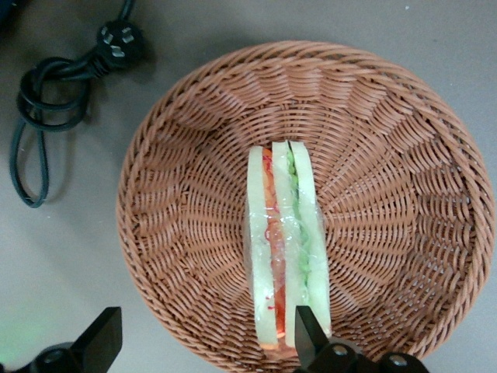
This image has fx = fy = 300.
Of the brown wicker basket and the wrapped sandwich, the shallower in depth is the wrapped sandwich.
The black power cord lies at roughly 24.7 cm from the camera.
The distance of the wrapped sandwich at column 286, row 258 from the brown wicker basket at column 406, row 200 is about 12.7 cm.
